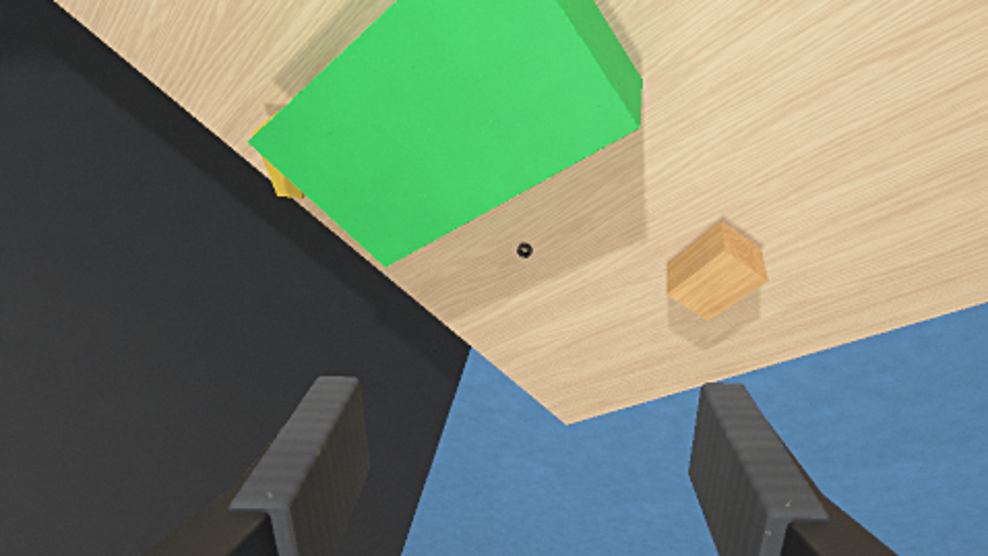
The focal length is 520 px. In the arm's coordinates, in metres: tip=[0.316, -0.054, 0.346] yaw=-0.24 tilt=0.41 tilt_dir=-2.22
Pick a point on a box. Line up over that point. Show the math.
Box: pixel (459, 91)
Going straight down, the gripper lands at: (616, 1)
Error right in the image ~ -0.087 m
Error up in the image ~ -0.037 m
Image right, in the arm's axes = (cos(yaw), sin(yaw)) = (cos(-0.24), sin(-0.24)) = (0.971, -0.238)
Image up, in the arm's axes = (-sin(yaw), cos(yaw)) = (0.238, 0.971)
Move = error right * image right + error up * image up = -0.087 * (0.971, -0.238) + (-0.037) * (0.238, 0.971) = (-0.093, -0.015) m
Target = tip + move = (0.316, -0.054) + (-0.093, -0.015) = (0.223, -0.069) m
Distance to move = sqrt((-0.093)**2 + (-0.015)**2) = 0.094 m
Lined up already (within 0.02 m)? 0.094 >= 0.02, so no
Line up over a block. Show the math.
Block: pixel (716, 271)
Going straight down, the gripper lands at: (616, 1)
Error right in the image ~ 0.105 m
Error up in the image ~ -0.186 m
Image right, in the arm's axes = (cos(yaw), sin(yaw)) = (cos(-0.24), sin(-0.24)) = (0.971, -0.238)
Image up, in the arm's axes = (-sin(yaw), cos(yaw)) = (0.238, 0.971)
Move = error right * image right + error up * image up = 0.105 * (0.971, -0.238) + (-0.186) * (0.238, 0.971) = (0.058, -0.206) m
Target = tip + move = (0.316, -0.054) + (0.058, -0.206) = (0.374, -0.260) m
Distance to move = sqrt(0.058**2 + (-0.206)**2) = 0.214 m
Lined up already (within 0.02 m)? 0.214 >= 0.02, so no
